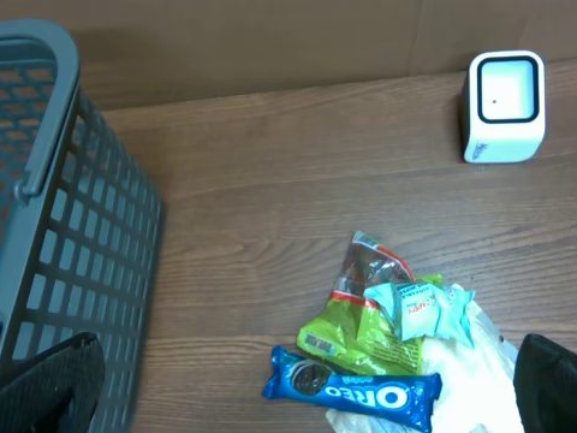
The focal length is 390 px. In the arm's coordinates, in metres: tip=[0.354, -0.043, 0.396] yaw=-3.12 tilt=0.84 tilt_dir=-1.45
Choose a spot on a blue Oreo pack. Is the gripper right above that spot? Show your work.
Blue Oreo pack: at (352, 391)
Going straight down, the gripper lands at: (336, 370)
Error right in the image ≈ 0.018 m
Error up in the image ≈ -0.020 m
Image right, in the arm's axes = (cos(yaw), sin(yaw)) = (cos(-3.12), sin(-3.12)) = (-1.000, -0.022)
Image up, in the arm's axes = (-sin(yaw), cos(yaw)) = (0.022, -1.000)
Move = error right × image right + error up × image up = 0.018 × (-1.000, -0.022) + (-0.020) × (0.022, -1.000) = (-0.018, 0.020) m
New position = tip + move = (0.354, -0.043) + (-0.018, 0.020) = (0.336, -0.023) m
Length of the move = √((-0.018)² + 0.020²) = 0.027 m
Lined up (within 0.02 m)? 0.027 ≥ 0.02, so no
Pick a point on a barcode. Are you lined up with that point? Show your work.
Barcode: at (317, 344)
Going straight down, the gripper lands at: (336, 370)
Error right in the image ≈ -0.021 m
Error up in the image ≈ 0.028 m
Image right, in the arm's axes = (cos(yaw), sin(yaw)) = (cos(-3.12), sin(-3.12)) = (-1.000, -0.022)
Image up, in the arm's axes = (-sin(yaw), cos(yaw)) = (0.022, -1.000)
Move = error right × image right + error up × image up = -0.021 × (-1.000, -0.022) + 0.028 × (0.022, -1.000) = (0.022, -0.028) m
New position = tip + move = (0.354, -0.043) + (0.022, -0.028) = (0.376, -0.071) m
Length of the move = √(0.022² + (-0.028)²) = 0.036 m
Lined up (within 0.02 m)? 0.036 ≥ 0.02, so no
